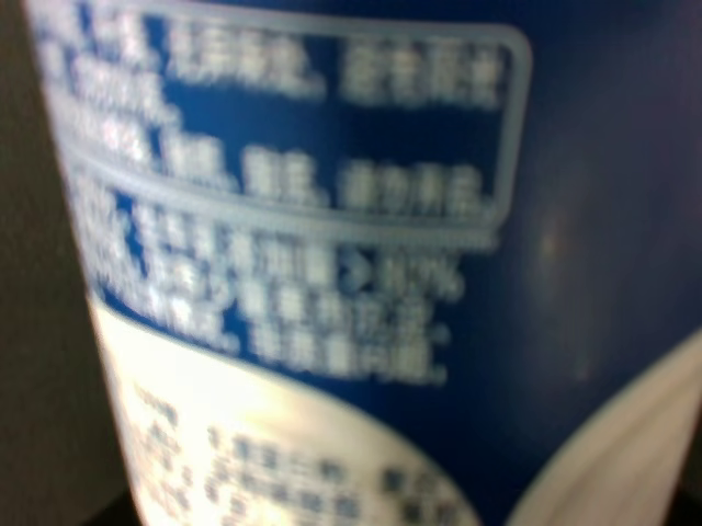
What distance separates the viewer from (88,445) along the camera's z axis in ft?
0.476

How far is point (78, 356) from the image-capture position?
13.8 centimetres

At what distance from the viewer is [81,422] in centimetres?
14.3

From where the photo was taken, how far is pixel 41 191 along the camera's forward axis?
0.414 ft

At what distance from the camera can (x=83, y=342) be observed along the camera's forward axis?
13.7 centimetres

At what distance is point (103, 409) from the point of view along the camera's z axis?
0.468 feet

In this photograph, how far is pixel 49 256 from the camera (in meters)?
0.130

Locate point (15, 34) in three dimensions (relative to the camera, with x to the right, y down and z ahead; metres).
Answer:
(-0.058, -0.039, 0.117)

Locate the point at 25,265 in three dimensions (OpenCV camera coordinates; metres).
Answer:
(-0.063, 0.001, 0.130)

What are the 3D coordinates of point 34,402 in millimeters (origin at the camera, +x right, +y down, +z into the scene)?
(-66, 30, 140)

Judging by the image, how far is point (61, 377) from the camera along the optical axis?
13.9 centimetres

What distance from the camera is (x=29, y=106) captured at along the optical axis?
0.397ft
